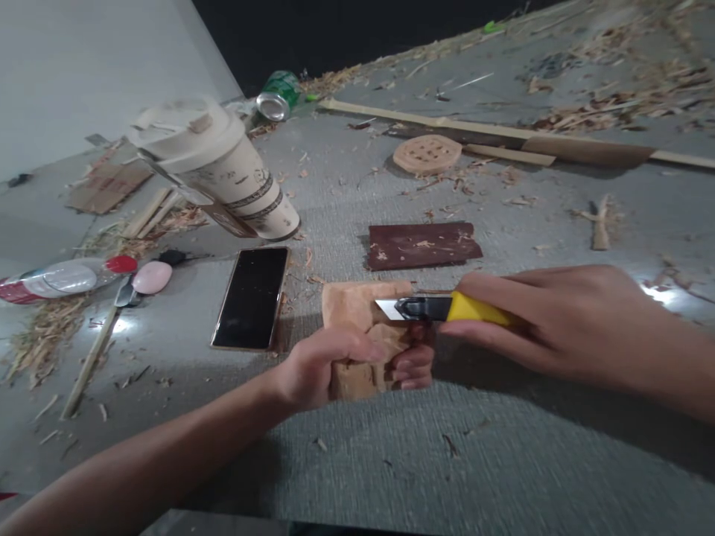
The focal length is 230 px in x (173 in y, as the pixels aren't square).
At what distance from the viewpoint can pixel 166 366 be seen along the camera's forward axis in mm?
254

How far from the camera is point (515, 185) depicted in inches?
11.76

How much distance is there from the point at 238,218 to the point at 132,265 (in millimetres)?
227

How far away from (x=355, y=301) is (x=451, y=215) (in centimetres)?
20.7

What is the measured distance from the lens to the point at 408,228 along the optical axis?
278 mm

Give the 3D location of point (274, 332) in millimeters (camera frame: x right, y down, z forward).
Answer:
(-92, 95, 252)

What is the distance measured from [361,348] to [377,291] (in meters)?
0.049

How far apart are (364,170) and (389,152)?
55mm

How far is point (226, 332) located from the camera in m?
0.254

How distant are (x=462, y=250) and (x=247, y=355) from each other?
273mm

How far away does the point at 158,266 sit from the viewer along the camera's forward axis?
30.3cm

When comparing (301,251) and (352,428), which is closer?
(352,428)

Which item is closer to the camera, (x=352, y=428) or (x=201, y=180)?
(x=201, y=180)

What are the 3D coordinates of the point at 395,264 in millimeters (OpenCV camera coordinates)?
(41, -6, 263)

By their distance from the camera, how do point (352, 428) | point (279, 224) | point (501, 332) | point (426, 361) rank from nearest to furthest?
point (501, 332)
point (426, 361)
point (352, 428)
point (279, 224)

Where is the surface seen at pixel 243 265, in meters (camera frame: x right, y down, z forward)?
(-0.149, -0.004, 0.292)

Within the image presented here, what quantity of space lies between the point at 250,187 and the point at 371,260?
159 mm

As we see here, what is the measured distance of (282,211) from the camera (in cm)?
26.8

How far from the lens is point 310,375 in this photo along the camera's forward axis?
0.148m

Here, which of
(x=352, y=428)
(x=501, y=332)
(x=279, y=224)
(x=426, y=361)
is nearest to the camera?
(x=501, y=332)

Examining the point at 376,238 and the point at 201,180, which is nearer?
the point at 201,180

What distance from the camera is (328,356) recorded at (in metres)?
0.142

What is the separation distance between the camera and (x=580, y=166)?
0.295 metres
